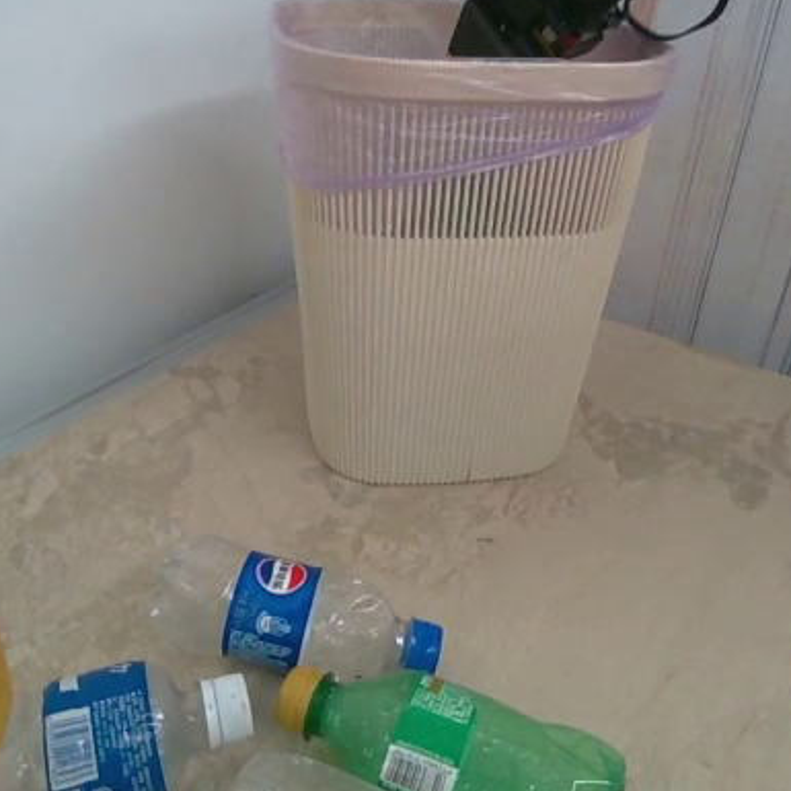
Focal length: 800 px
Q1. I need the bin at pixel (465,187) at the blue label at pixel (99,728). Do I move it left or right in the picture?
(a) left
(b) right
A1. (a)

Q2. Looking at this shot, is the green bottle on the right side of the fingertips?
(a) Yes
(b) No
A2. (a)

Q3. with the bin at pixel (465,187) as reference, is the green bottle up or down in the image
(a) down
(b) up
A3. (a)

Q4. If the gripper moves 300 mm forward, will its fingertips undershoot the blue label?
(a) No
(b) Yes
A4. (a)

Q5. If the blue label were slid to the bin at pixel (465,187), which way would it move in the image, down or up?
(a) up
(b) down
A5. (a)

